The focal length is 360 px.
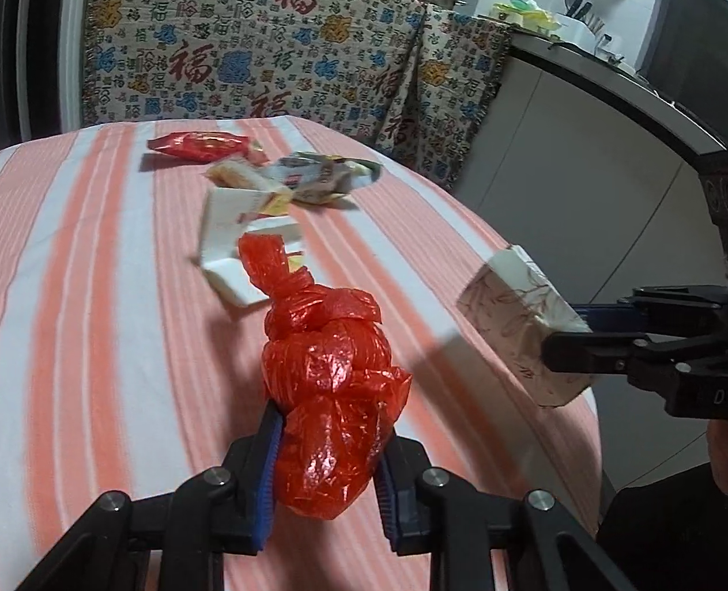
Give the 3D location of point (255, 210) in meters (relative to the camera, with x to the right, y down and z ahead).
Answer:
(-0.071, -0.057, 0.222)

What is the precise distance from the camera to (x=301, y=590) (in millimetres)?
105

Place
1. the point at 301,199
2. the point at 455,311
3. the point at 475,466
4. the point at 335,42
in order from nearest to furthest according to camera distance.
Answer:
the point at 475,466
the point at 455,311
the point at 301,199
the point at 335,42

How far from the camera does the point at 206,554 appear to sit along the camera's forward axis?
0.048 meters

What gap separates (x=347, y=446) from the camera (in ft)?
0.305

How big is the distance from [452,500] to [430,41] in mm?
1175

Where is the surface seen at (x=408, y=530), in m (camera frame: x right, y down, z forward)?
(0.011, 0.051, 0.065)

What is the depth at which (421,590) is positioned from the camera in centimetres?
11.7

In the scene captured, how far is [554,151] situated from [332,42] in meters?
0.664

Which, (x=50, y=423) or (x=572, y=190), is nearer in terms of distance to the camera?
(x=50, y=423)

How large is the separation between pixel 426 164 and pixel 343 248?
0.887 meters

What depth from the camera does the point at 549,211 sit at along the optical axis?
77.3 cm

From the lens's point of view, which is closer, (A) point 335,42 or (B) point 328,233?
(B) point 328,233

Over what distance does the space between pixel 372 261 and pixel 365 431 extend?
0.196 m

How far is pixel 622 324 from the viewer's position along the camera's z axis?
0.168 m

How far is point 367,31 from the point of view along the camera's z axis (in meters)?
0.836

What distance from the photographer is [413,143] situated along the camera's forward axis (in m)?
1.079
